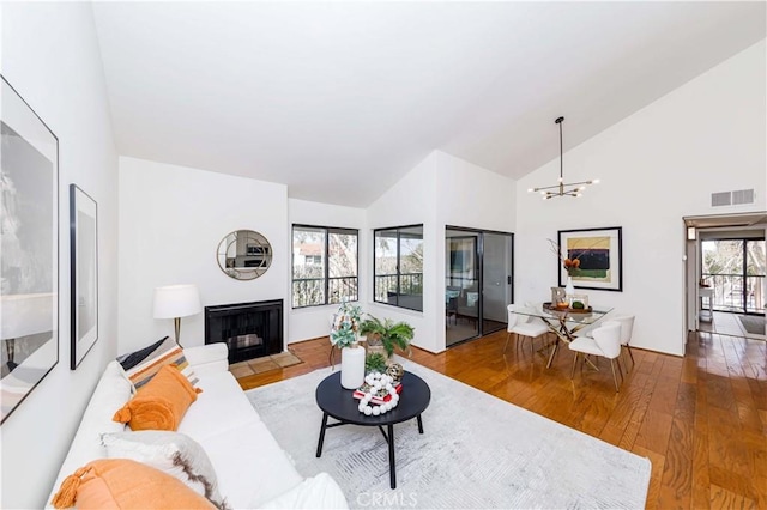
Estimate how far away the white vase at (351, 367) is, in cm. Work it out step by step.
Opposite edges: (355, 345), (354, 390)
Actual size ≈ 35.5 cm
Apparent size = √((355 − 354)² + (390 − 345)²) = 45 px
Focal length ≈ 290 px
Distance = focal length × actual size / apparent size = 290 × 35.5 / 45 = 228.8 cm
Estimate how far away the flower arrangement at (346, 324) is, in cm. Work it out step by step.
Opposite edges: (350, 302), (340, 348)
Actual size ≈ 38.1 cm
Apparent size = √((350 − 340)² + (348 − 302)²) = 47 px
Distance = focal length × actual size / apparent size = 290 × 38.1 / 47 = 235.1 cm
